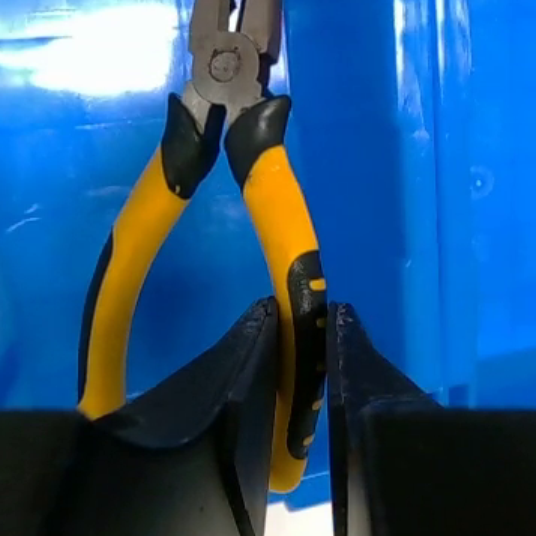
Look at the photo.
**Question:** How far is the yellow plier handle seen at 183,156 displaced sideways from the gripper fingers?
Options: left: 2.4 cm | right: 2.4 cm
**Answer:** left: 2.4 cm

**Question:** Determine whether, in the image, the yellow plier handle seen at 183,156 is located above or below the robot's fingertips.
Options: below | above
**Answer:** above

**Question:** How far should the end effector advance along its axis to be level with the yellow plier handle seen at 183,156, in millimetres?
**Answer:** 11 mm.

